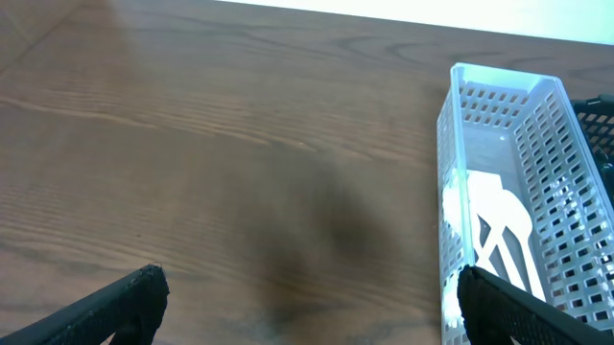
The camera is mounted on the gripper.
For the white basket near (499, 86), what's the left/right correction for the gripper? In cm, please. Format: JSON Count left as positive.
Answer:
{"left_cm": -23.7}
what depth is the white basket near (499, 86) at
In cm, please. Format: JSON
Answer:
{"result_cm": 38.6}
